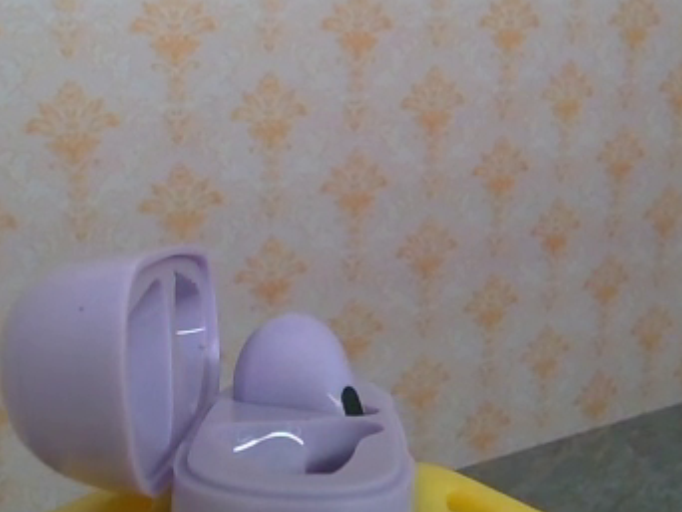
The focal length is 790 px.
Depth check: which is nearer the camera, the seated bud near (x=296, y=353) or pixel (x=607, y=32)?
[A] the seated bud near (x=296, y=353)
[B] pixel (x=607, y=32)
A
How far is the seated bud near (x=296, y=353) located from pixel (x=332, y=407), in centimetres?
0.7 cm
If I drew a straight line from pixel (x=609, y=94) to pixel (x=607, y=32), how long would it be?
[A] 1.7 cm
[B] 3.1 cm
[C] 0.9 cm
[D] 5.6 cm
D
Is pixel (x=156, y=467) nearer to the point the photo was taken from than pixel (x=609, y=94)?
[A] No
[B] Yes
B
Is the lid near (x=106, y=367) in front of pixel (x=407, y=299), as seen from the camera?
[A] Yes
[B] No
A
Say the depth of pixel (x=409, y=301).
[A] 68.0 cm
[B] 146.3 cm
A
